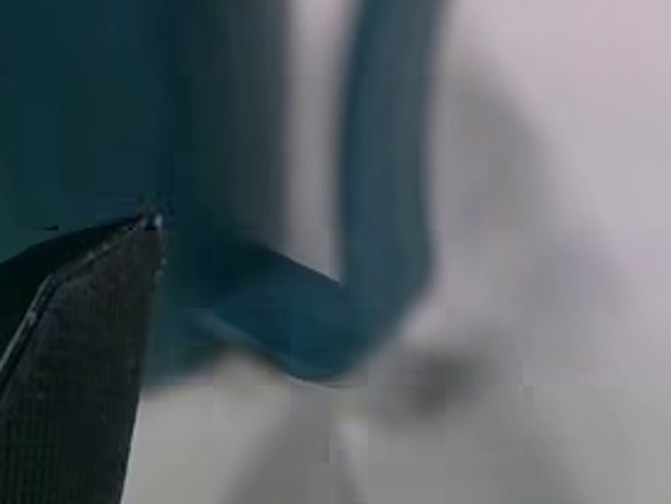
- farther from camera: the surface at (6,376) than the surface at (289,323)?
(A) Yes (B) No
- B
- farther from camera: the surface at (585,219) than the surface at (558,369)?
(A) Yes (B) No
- A
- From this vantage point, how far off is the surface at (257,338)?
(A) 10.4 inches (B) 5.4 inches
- B
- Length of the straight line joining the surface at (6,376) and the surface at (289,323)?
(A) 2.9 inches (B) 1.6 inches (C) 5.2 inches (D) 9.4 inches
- A
